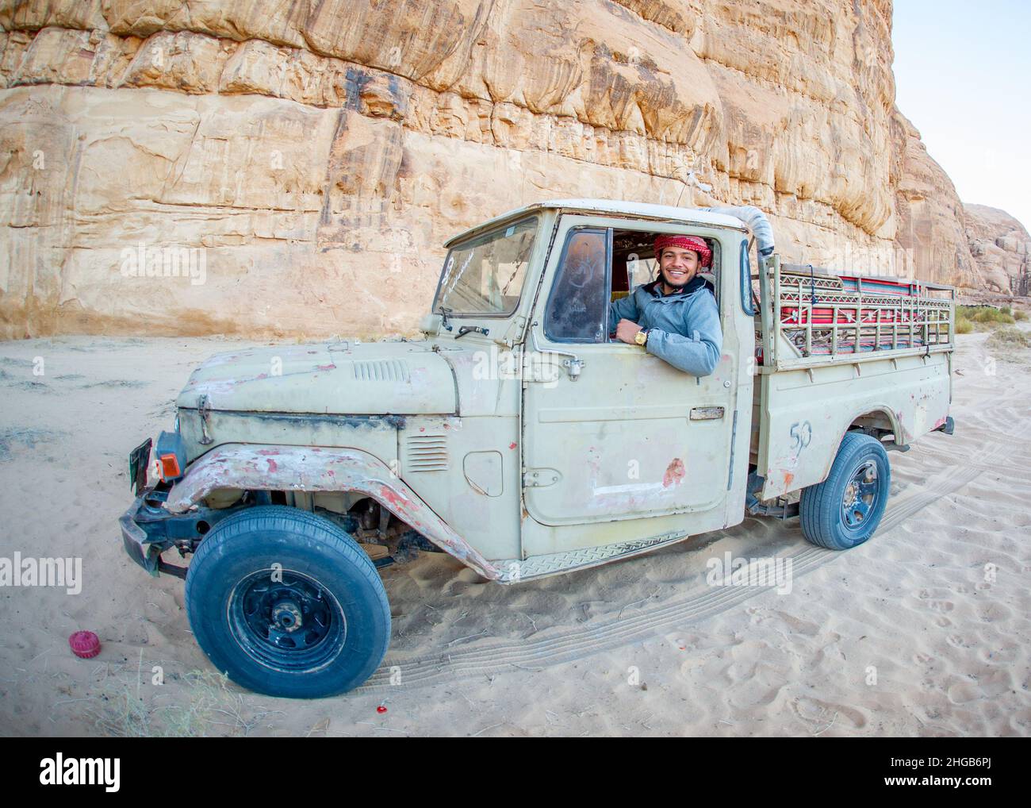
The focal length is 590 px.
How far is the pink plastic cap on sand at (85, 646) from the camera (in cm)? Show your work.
Edge pixels: (68, 643), (101, 644)
True size ≈ 14.9 cm
Size in the image = √((101 − 68)² + (644 − 643)²) = 33 px
Distance = focal length × true size ÷ size in the image = 590 × 14.9 ÷ 33 = 266.4 cm
